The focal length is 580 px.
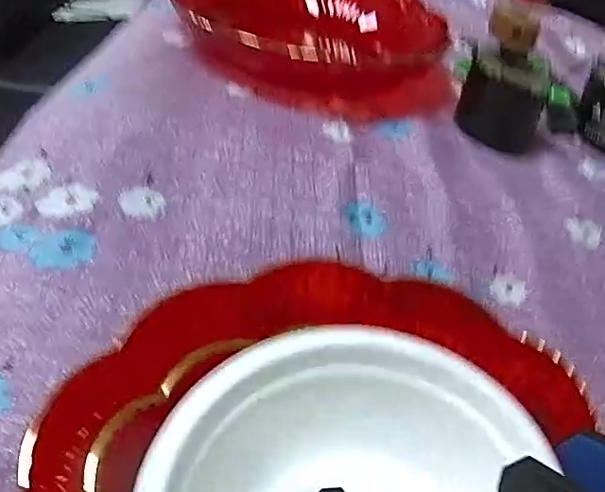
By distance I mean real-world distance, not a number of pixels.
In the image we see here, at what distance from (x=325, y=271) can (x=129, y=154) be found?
0.450 feet

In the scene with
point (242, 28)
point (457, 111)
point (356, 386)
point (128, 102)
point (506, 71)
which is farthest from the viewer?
point (242, 28)

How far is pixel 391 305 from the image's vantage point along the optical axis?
0.206 m

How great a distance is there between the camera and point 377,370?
181mm

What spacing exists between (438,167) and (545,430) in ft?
0.613

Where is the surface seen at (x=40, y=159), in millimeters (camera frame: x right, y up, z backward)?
(-129, 47, -271)

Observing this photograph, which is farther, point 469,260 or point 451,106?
point 451,106

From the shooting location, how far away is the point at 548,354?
0.659 ft

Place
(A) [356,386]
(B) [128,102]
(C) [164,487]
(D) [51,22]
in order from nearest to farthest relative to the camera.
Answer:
(C) [164,487]
(A) [356,386]
(B) [128,102]
(D) [51,22]

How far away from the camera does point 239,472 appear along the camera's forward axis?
159mm

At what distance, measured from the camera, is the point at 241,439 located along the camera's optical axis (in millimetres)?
162

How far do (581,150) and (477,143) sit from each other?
4.18 inches

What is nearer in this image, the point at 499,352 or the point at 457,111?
the point at 499,352

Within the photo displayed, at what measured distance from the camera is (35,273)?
22.3cm

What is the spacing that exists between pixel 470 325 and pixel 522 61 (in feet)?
0.797

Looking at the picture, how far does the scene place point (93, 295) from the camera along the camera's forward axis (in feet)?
0.732

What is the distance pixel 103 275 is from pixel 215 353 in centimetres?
7.8

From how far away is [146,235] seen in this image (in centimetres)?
25.3

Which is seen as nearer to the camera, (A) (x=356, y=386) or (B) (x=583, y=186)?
(A) (x=356, y=386)

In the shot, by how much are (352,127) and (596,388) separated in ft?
0.665

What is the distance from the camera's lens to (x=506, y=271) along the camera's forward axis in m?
0.295

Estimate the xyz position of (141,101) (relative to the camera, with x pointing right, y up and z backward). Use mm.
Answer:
(-89, 86, -324)

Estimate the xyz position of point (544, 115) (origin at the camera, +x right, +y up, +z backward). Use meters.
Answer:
(0.198, 0.108, -0.432)
